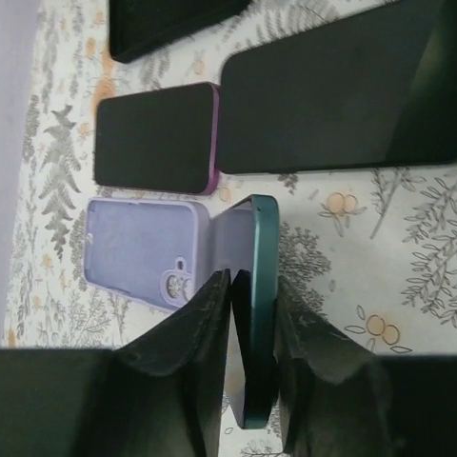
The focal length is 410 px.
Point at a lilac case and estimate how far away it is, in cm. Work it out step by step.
Location: (148, 247)
Opposite edges: (145, 302), (150, 200)
Size in the image = √((150 − 145)² + (302 − 200)²) = 102 px
Actual size ≈ 7.7 cm
Distance = focal length × actual size ÷ size in the image = 410 × 7.7 ÷ 102 = 31.0 cm
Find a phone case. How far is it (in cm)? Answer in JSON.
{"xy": [148, 23], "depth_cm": 29.8}
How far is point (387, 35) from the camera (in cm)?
17.6
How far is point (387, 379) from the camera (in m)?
0.034
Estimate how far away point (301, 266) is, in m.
0.216
